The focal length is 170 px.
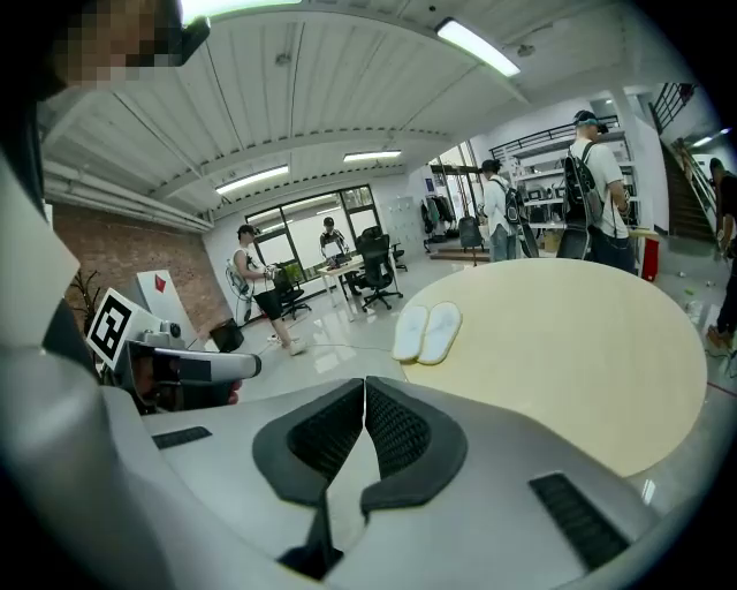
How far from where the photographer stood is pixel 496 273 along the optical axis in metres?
0.709

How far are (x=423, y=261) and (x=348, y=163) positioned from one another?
3.166 m

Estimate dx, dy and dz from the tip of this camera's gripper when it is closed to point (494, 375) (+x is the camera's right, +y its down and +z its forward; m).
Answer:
(0.264, 0.115, 0.166)

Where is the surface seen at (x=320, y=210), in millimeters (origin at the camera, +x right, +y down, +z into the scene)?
(-1144, -2119, 4370)

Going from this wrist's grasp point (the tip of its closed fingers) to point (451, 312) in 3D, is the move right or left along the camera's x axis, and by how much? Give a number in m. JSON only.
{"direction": "right", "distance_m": 0.286}

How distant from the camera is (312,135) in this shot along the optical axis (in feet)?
6.997

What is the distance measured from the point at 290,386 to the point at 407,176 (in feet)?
19.289

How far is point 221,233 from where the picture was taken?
3.389m

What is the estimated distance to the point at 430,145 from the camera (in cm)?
332.9

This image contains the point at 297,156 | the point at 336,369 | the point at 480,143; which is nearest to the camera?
the point at 336,369

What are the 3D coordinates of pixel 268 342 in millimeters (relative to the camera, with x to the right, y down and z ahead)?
(-1522, 866, 2541)

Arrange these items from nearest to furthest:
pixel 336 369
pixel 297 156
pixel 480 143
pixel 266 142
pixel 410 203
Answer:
pixel 336 369 → pixel 266 142 → pixel 297 156 → pixel 410 203 → pixel 480 143

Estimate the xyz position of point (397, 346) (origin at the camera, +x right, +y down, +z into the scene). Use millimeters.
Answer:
(91, 151, 443)

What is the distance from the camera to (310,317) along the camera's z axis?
3.095 m

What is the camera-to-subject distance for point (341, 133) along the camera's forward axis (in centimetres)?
228.4

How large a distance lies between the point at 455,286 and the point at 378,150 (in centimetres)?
402.0

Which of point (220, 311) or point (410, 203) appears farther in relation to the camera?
point (410, 203)

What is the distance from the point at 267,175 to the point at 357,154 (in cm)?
157.7

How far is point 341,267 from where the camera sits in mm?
2436

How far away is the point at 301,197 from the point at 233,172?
196.3cm

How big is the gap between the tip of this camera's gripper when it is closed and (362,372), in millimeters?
1511

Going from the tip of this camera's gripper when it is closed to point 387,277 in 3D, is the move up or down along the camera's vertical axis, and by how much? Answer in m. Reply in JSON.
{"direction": "up", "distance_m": 0.225}

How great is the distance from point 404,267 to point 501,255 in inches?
106.22

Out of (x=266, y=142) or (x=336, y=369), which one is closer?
(x=336, y=369)

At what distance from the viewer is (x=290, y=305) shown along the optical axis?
3633 millimetres

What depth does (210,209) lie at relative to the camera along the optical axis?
2965 mm

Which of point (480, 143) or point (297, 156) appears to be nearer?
point (297, 156)
